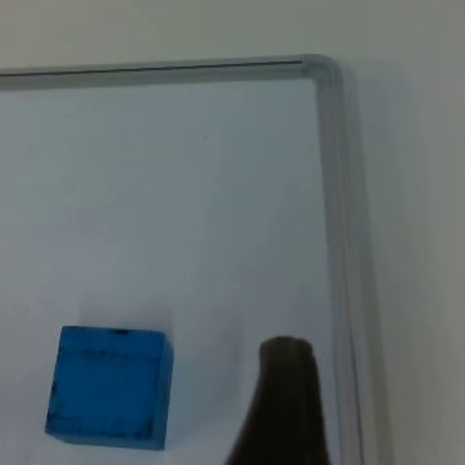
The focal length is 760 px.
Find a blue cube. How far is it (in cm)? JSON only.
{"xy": [109, 385], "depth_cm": 35.6}
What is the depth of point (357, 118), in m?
0.47
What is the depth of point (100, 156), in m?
0.47
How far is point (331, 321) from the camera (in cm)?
41.3
